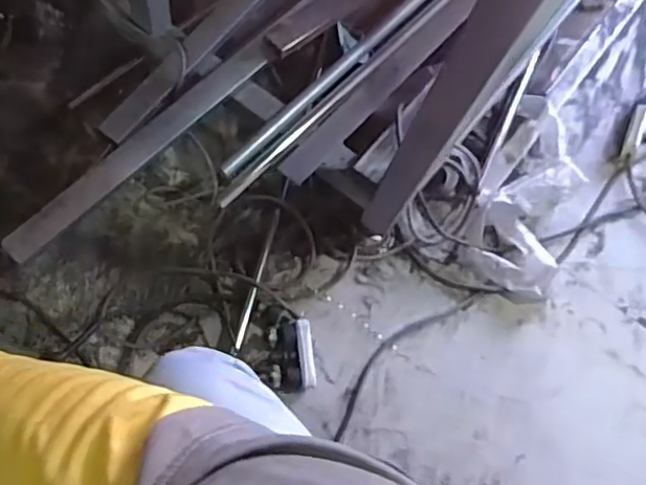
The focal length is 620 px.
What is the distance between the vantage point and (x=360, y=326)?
3.787 feet

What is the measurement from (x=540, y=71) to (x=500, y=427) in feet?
2.413

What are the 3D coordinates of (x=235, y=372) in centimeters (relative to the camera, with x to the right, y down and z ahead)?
(-9.1, 12.9, 61.5)

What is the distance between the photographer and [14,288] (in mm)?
1061

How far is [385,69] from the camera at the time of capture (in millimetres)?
1142

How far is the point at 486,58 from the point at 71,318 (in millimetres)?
801

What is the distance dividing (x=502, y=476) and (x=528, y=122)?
0.678 meters

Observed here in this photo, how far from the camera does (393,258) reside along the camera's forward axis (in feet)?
3.958

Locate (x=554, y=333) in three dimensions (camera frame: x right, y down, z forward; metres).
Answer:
(0.390, 0.158, 1.199)

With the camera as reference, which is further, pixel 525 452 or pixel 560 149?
pixel 560 149

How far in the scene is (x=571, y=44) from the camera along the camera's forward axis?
1459 millimetres

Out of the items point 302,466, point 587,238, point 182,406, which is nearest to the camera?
point 302,466

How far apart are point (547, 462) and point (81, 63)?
119.2cm

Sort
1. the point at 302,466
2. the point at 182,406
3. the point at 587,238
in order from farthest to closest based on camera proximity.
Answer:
1. the point at 587,238
2. the point at 182,406
3. the point at 302,466

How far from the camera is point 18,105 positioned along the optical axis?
117.1 cm

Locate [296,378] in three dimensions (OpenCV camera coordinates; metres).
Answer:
(-0.052, 0.228, 1.062)

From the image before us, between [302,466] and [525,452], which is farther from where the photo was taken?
[525,452]

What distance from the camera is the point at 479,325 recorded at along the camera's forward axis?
1183 millimetres

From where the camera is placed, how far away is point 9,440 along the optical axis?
0.872ft

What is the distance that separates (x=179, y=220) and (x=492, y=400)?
639 millimetres

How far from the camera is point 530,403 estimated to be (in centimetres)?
115.6

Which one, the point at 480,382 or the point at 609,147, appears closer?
the point at 480,382

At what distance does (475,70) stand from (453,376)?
61.7cm
